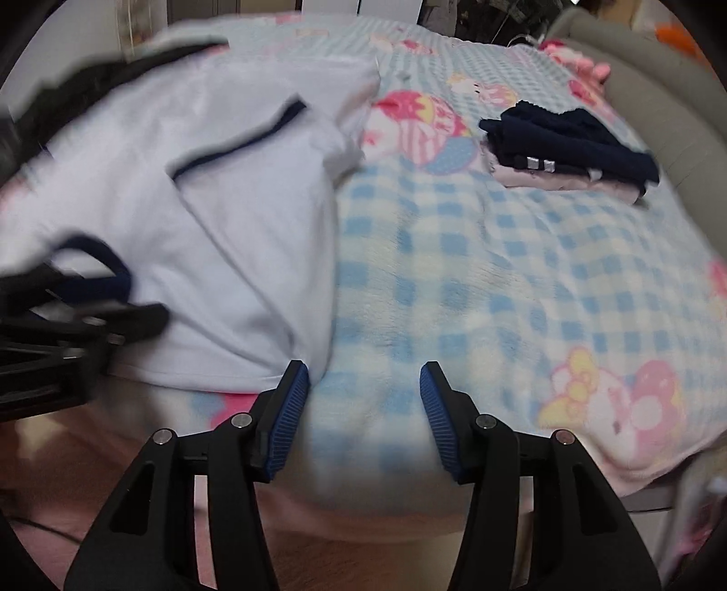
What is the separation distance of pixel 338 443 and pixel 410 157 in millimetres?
200

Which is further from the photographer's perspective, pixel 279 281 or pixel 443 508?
pixel 279 281

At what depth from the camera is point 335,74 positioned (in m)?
0.30

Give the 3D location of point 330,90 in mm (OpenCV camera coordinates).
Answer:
(-35, -243, 263)

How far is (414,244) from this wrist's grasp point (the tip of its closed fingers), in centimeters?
7.4

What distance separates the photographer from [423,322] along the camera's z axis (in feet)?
0.42

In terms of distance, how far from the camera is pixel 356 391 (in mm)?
111

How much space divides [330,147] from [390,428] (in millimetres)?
170

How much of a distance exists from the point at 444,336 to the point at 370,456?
0.207ft

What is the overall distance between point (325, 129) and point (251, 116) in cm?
8.3

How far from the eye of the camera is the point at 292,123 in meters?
0.18

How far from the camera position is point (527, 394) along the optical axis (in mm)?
113

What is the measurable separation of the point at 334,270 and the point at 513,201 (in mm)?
155

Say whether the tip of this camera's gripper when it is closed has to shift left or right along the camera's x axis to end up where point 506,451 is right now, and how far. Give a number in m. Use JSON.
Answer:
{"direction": "right", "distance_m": 0.038}

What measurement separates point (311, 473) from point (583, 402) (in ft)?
0.47

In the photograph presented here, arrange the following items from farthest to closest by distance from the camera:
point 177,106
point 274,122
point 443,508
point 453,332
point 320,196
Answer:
point 177,106 → point 274,122 → point 320,196 → point 453,332 → point 443,508

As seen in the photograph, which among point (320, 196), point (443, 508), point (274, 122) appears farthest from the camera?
point (274, 122)

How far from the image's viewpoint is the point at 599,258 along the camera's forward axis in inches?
5.56

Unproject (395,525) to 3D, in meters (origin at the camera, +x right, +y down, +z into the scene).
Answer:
(0.015, 0.094, 0.087)

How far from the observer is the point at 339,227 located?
0.15 m

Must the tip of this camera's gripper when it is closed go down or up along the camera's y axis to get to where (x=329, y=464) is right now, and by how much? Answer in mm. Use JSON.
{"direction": "down", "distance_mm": 30}

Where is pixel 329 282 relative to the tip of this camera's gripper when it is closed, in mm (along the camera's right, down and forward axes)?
(-16, -43, 4)

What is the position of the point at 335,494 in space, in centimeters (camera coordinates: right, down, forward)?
(-1.0, 7.9, 9.3)

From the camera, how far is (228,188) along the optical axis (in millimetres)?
149

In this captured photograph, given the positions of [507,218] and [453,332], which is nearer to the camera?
[453,332]

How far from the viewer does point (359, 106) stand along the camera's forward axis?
25.4 cm
